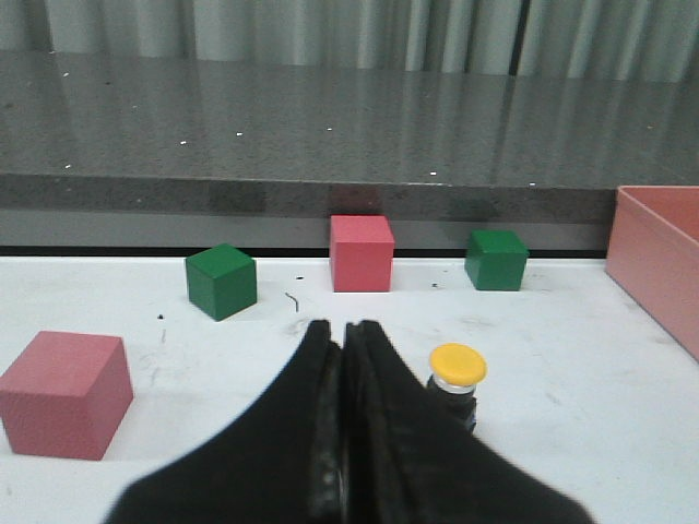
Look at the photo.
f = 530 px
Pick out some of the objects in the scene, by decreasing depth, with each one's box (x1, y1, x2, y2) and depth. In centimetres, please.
- green block: [465, 230, 529, 290], 55.8 cm
- red box: [606, 186, 699, 359], 53.6 cm
- red block: [330, 215, 395, 291], 53.0 cm
- green block: [185, 243, 257, 321], 48.1 cm
- red block: [0, 331, 133, 460], 32.9 cm

